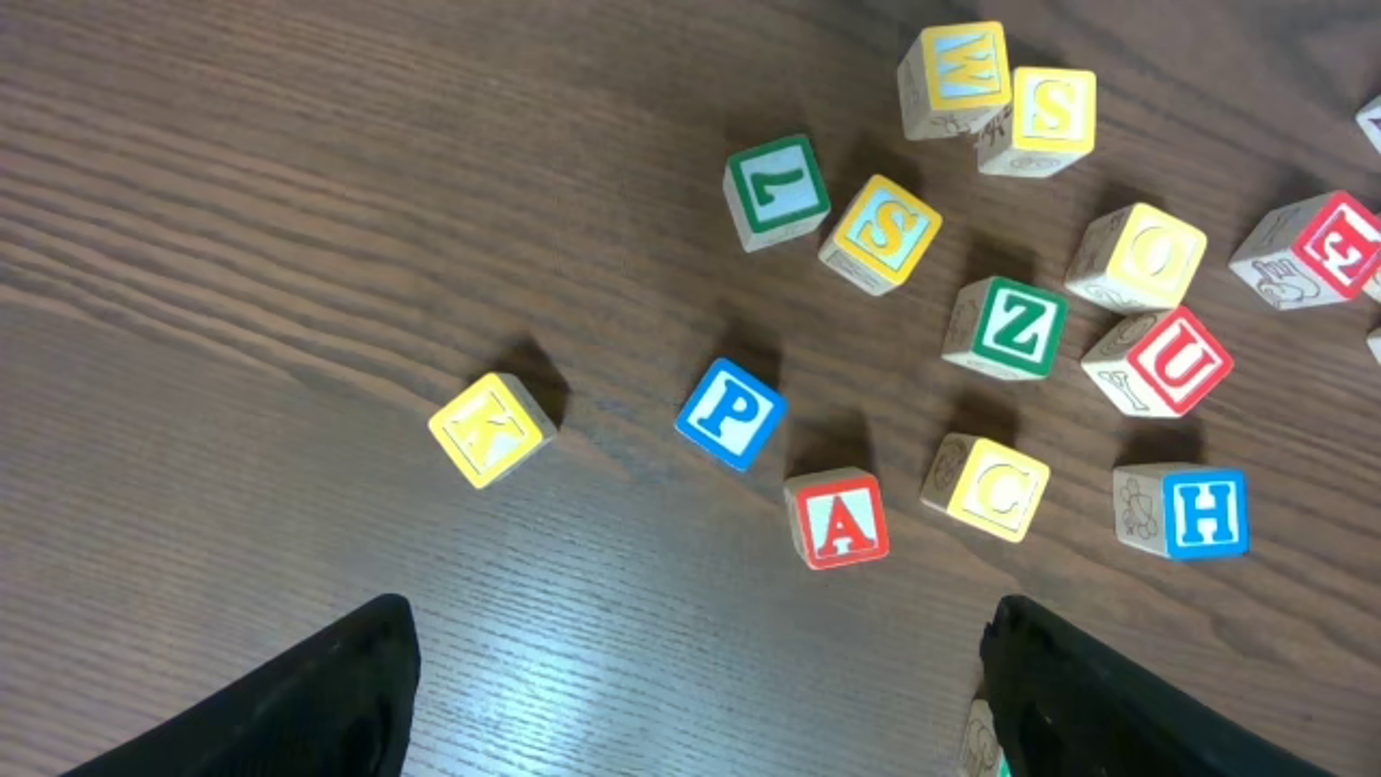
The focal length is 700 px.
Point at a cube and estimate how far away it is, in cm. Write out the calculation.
Location: (1004, 333)
Endpoints: (952, 314), (1058, 344)
Span in pixels = √((1058 - 952)² + (344 - 314)²) = 110 px
Actual span ≈ 3.8 cm
Distance from the camera = focal length · actual span / span in pixels = 700 · 3.8 / 110 = 24.2 cm
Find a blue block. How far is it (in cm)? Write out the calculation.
Location: (736, 409)
Endpoints: (695, 390), (767, 438)
Span in pixels = √((767 - 695)² + (438 - 390)²) = 87 px
Actual span ≈ 3.0 cm
Distance from the camera = focal length · actual span / span in pixels = 700 · 3.0 / 87 = 24.1 cm
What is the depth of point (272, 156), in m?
0.273
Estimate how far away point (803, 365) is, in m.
0.277
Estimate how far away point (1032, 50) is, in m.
0.281
